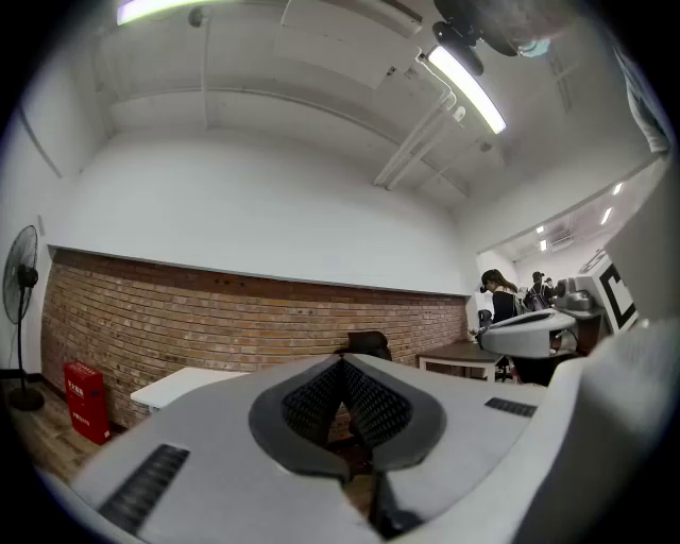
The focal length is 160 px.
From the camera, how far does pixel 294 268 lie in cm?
115.5

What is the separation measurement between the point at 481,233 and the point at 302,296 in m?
2.957

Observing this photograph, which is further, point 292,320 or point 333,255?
point 333,255

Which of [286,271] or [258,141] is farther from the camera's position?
[258,141]

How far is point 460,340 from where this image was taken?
6.346 feet

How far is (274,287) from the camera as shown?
3.878ft

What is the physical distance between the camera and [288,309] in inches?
46.20

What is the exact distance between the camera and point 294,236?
1.230 metres

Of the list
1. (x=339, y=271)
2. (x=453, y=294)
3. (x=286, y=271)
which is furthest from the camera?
(x=453, y=294)

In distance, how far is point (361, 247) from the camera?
58.40 inches

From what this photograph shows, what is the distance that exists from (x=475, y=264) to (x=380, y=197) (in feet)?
6.382

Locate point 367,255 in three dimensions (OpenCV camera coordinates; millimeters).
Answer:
(237, -158, 1481)

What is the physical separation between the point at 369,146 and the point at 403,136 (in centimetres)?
45.8

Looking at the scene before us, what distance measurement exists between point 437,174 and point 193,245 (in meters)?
3.035

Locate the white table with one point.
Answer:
(175, 385)

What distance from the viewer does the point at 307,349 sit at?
113.6 centimetres

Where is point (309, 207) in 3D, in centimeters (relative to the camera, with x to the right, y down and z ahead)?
(-29.1, -58.8, 137.4)

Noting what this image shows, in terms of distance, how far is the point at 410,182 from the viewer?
2251 millimetres
